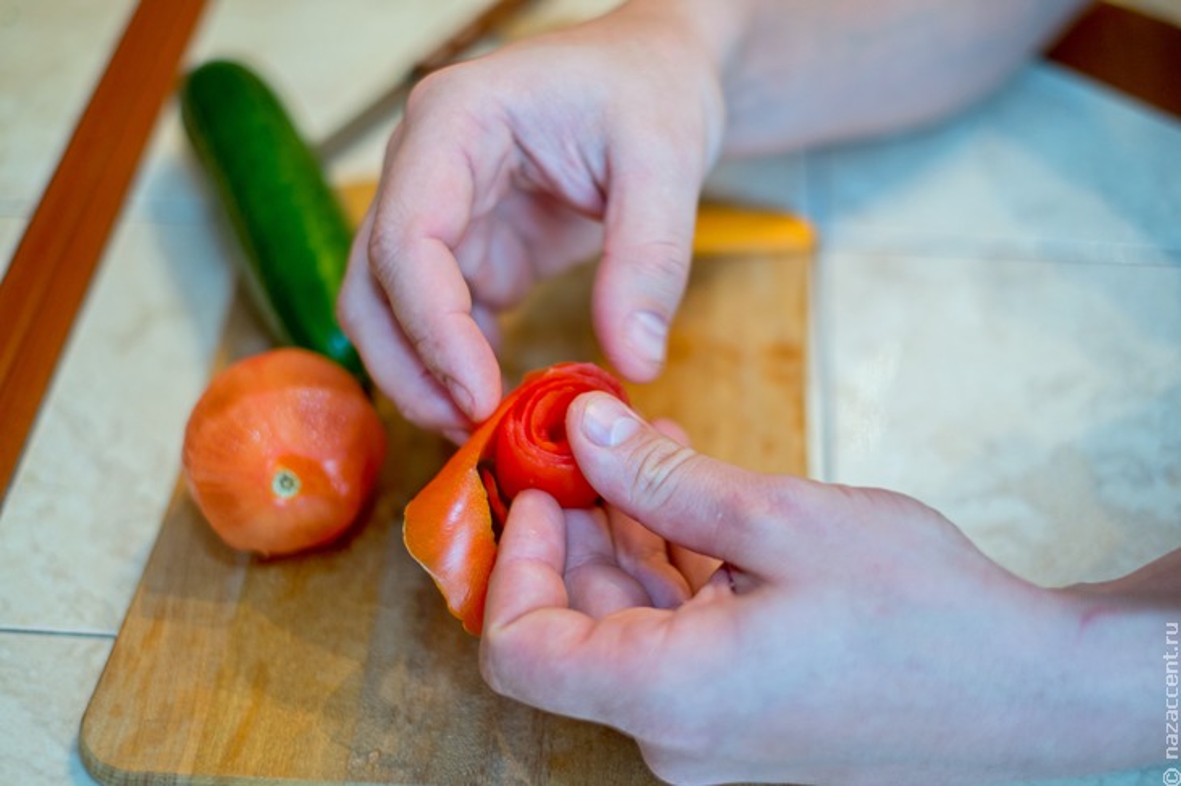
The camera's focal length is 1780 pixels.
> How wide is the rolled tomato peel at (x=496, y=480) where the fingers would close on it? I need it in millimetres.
41 mm
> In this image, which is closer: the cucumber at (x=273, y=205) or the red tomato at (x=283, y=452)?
The red tomato
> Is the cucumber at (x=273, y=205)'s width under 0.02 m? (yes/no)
No
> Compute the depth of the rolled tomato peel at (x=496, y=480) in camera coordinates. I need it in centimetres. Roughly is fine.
54 cm
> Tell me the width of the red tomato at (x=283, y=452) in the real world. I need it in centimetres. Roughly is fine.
6 cm
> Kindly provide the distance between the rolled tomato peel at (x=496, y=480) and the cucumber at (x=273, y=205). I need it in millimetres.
162 mm
